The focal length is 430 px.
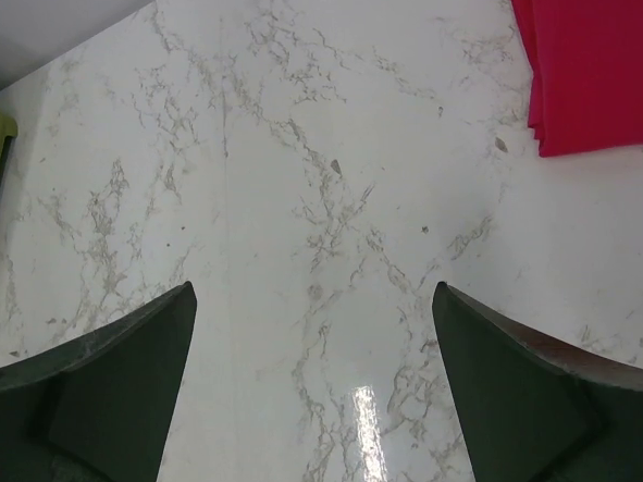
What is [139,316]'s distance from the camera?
0.373 feet

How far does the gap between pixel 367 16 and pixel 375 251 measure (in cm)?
22.2

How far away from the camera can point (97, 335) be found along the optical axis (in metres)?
0.099

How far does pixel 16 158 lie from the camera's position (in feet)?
1.917

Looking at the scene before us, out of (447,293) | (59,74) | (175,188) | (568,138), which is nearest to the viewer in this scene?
(447,293)

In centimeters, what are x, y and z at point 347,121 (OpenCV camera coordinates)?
(2.2, -10.3, 36.4)

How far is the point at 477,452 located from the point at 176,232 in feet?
1.180

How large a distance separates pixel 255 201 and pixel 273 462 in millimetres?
213

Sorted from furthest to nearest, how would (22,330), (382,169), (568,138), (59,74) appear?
(59,74), (22,330), (382,169), (568,138)

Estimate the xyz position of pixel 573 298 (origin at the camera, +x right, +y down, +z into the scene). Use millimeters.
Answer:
(154, 35, 259)

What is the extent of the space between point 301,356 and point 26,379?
0.864ft

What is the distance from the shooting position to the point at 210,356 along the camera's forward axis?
361mm

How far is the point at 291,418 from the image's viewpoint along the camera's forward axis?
31.6cm

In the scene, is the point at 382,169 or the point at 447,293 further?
the point at 382,169

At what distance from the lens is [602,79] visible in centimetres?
25.0

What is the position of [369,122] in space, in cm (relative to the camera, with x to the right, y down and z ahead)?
(4.0, -9.9, 35.4)

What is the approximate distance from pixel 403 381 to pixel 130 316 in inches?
8.59

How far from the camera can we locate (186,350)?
0.142 meters

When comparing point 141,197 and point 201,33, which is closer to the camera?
point 141,197

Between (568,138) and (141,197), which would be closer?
(568,138)

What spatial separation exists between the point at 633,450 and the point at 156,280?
407 mm

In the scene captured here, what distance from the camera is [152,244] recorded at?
42.6cm

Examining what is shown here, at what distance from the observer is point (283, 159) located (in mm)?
383
